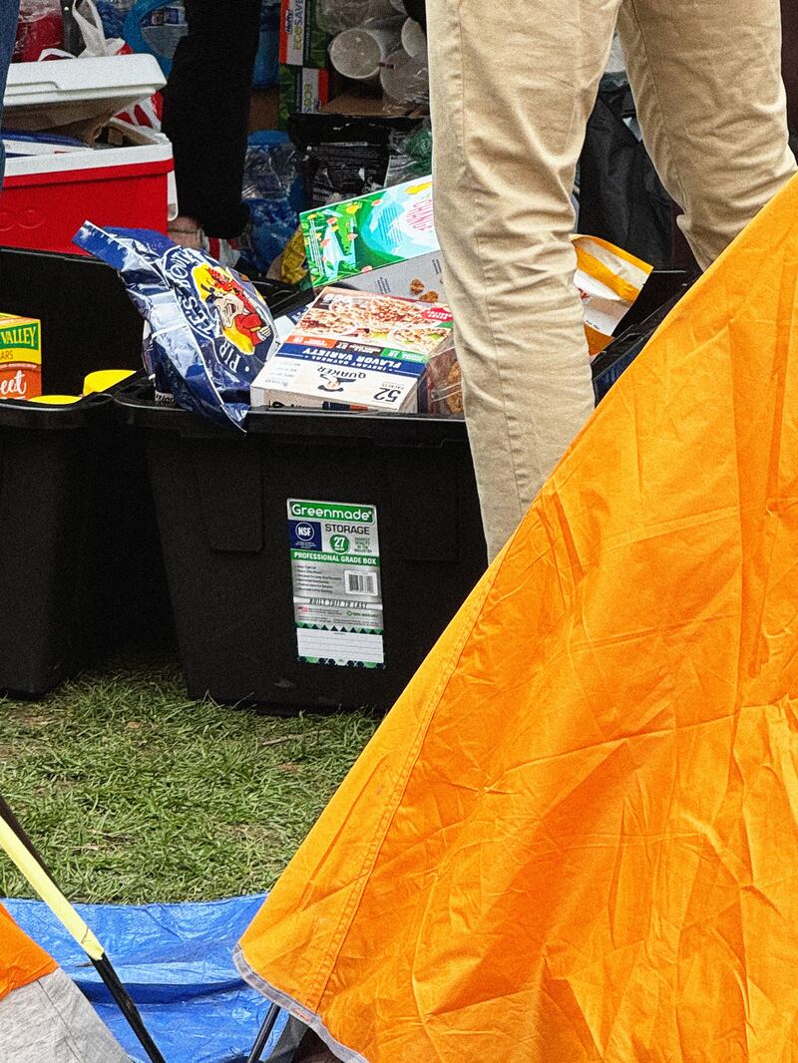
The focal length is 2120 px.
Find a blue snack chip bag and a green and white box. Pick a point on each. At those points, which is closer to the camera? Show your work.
Blue snack chip bag: at (191, 319), depth ~ 258.8 cm
Green and white box: at (378, 242), depth ~ 288.6 cm
Comparison: 258.8 < 288.6
Closer: blue snack chip bag
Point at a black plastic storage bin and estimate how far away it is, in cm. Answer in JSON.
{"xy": [255, 540], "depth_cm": 265.2}
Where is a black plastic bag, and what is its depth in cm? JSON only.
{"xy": [621, 183], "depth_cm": 352.5}
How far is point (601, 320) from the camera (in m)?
2.671
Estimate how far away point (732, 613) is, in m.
1.795
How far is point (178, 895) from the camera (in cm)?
233.8
